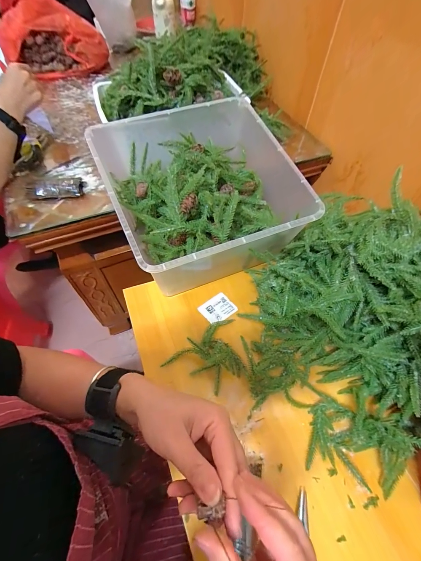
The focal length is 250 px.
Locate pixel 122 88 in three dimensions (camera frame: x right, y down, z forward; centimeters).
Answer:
(-17.6, -37.2, 58.3)

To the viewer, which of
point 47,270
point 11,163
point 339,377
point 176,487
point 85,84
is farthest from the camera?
point 47,270

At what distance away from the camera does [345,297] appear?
1.163ft

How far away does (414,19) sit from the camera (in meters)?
0.539

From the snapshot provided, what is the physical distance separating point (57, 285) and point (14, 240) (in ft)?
2.229

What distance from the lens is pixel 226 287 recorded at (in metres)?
0.495

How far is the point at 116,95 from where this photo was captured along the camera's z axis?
23.06 inches

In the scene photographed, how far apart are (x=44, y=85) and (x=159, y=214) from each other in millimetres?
935

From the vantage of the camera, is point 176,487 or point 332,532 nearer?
point 176,487

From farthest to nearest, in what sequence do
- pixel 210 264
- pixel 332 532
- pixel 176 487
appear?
pixel 210 264
pixel 332 532
pixel 176 487

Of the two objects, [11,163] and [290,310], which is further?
[11,163]

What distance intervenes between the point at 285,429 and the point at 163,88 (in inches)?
26.18

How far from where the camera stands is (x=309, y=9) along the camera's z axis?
119.8 cm

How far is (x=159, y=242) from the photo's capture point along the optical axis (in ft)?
1.547

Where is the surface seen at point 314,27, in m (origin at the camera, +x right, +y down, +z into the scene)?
(0.434, -1.023, 1.256)

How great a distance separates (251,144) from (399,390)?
59.0 centimetres

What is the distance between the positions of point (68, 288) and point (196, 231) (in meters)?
0.972

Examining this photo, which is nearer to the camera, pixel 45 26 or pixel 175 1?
pixel 45 26

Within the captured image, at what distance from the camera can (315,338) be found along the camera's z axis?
1.241 feet

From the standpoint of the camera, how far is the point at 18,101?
658 mm

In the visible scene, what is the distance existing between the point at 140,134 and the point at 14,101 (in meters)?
0.332

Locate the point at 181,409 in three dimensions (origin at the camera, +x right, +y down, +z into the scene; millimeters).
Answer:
(-23, 108, 191)

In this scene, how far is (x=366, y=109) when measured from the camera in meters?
0.667
